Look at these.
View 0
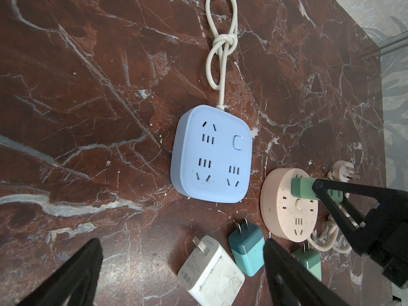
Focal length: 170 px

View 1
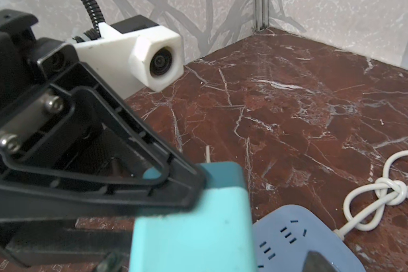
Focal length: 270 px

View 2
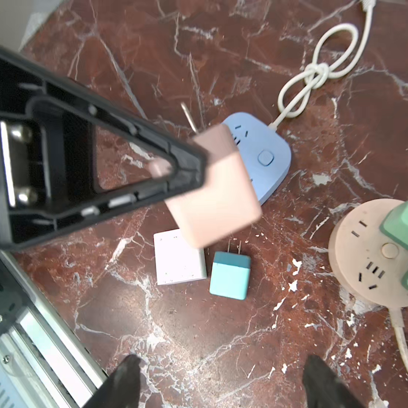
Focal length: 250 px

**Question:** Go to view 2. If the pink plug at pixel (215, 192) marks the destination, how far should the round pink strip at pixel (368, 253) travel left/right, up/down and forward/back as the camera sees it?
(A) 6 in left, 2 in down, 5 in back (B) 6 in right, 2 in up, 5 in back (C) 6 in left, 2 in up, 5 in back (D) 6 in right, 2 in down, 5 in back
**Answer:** C

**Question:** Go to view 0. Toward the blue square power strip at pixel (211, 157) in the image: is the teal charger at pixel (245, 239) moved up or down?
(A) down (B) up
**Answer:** B

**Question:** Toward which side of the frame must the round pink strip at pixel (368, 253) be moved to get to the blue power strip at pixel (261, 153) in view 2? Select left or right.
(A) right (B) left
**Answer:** B

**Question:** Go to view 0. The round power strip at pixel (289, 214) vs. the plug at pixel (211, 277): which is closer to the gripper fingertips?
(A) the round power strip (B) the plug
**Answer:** B

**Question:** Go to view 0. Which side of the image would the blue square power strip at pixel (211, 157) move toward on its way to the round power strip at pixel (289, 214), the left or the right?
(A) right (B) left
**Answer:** A

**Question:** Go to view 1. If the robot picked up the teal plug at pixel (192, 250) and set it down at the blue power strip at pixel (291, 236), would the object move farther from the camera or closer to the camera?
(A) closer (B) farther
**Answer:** B

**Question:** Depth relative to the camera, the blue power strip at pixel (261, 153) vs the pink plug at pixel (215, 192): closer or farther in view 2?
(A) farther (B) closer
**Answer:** A

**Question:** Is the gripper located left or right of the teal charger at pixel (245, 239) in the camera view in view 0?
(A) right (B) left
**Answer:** B

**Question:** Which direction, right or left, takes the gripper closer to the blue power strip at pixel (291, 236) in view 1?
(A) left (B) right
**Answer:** B

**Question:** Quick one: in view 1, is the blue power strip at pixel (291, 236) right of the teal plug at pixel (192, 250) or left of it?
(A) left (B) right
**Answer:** B

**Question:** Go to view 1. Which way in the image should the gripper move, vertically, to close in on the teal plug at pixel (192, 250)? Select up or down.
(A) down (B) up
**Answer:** B

